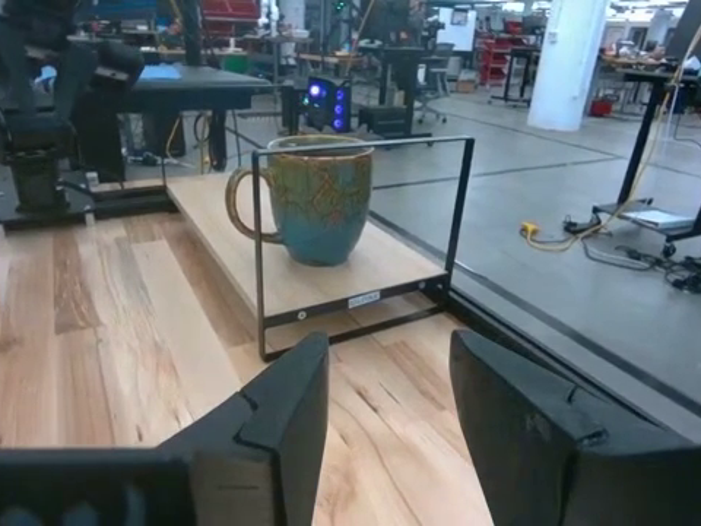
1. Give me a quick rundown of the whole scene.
A pair of dark gripper jaws points over a wood-plank tabletop toward a low wooden shelf with a thin black metal frame, and a mug sits on the shelf. Behind it is a large workshop with a grey floor, workbenches, cables and a white column. Part of a black robot arm shows at the left edge.
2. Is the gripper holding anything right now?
No, the gripper jaws are empty.
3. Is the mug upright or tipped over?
The mug is standing upright.
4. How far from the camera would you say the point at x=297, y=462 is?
Close to 0.07 m.
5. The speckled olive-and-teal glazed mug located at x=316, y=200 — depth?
It's about 0.43 m away.
